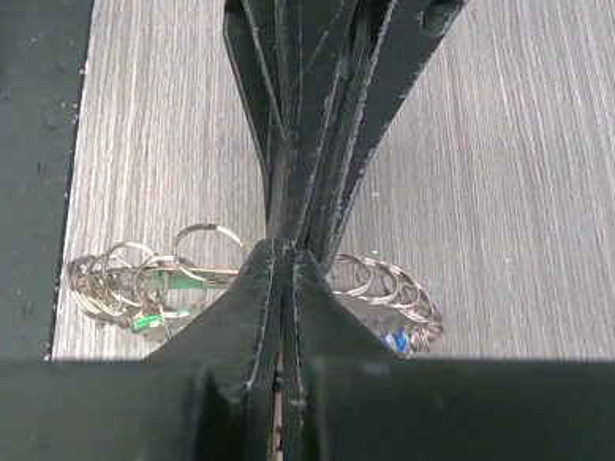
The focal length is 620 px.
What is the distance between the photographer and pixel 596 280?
36.4 centimetres

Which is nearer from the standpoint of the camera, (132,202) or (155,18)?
(132,202)

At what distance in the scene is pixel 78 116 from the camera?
1.155ft

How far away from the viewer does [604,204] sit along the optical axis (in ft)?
1.238

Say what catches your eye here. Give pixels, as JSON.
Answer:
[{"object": "green cap", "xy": [152, 318]}]

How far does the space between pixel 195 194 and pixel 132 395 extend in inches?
12.62

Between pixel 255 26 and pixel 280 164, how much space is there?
37 millimetres

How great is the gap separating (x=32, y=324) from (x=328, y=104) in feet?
0.805

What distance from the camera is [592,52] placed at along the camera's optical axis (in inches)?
15.92

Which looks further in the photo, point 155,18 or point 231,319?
point 155,18

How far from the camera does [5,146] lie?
0.341 metres

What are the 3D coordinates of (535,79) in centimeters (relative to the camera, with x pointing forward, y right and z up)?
(39.4, 14.6, 9.7)

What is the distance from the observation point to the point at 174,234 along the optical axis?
34.2 cm

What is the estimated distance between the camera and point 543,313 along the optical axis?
1.166ft

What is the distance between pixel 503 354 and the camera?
347mm

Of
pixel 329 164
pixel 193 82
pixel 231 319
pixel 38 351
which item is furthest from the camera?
pixel 193 82

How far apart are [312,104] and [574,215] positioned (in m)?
0.283

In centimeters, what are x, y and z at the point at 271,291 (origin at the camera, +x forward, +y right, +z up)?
(11.2, -0.7, -1.1)
